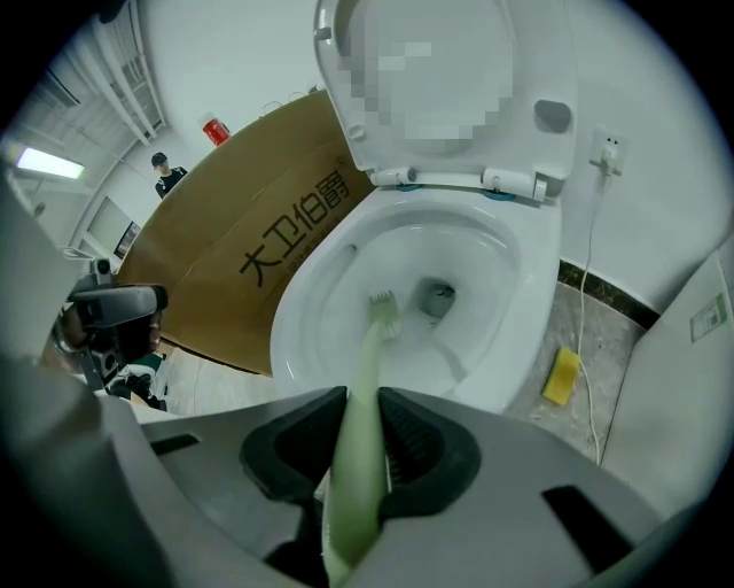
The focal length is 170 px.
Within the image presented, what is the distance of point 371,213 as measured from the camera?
1.039ft

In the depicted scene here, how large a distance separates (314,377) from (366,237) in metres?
0.278

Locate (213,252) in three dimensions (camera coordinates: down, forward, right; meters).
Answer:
(-0.097, 0.272, -0.301)

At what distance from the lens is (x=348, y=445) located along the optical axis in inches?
3.18

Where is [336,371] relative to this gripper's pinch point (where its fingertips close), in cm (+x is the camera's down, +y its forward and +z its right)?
(6.0, 15.9, -4.0)

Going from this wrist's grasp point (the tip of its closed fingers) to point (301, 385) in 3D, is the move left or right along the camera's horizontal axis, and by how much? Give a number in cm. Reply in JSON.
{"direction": "left", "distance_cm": 7.1}

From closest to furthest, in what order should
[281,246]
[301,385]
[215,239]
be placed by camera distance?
[301,385] < [215,239] < [281,246]

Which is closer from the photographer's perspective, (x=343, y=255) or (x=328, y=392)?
(x=328, y=392)

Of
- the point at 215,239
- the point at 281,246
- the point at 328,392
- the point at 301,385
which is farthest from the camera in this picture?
the point at 281,246

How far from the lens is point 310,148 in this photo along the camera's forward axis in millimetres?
309

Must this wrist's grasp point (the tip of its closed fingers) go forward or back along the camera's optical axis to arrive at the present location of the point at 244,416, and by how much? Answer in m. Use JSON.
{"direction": "back", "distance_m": 0.052}

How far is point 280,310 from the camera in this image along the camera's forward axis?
270 mm

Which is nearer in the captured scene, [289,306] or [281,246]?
[289,306]

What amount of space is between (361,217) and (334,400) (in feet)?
1.040

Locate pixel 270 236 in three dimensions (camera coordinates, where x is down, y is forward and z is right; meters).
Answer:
(-0.144, 0.341, -0.212)

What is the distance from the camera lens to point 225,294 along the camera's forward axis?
31.6 cm

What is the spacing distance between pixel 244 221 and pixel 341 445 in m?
0.397

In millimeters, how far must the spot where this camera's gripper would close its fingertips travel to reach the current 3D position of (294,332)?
179

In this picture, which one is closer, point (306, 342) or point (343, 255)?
point (306, 342)

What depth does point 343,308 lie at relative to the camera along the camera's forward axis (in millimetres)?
342

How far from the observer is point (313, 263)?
0.301 meters

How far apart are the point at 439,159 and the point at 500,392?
313 millimetres

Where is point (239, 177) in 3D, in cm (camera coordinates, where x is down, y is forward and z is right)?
(-23.8, 24.6, -24.4)

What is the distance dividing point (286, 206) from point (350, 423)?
0.412 m

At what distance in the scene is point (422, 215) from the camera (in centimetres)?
29.7

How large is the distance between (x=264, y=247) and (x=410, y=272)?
33.4 centimetres

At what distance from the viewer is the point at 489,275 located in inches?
9.68
